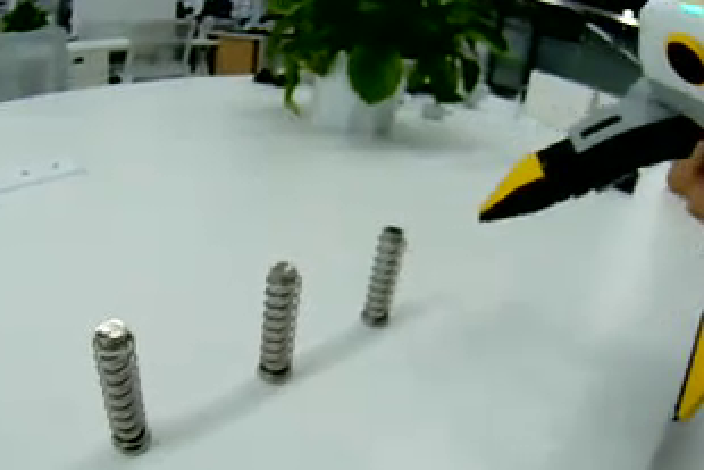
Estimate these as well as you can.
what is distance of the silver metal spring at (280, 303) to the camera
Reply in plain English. It's about 214 mm away.
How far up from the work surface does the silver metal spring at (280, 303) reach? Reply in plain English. I'd say 57 mm.
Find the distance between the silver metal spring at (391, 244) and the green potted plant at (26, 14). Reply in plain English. Approximately 3077 mm.
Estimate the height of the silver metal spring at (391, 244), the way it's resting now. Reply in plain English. Its top is 56 mm up.
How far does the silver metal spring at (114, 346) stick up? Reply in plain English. It's 59 mm tall.
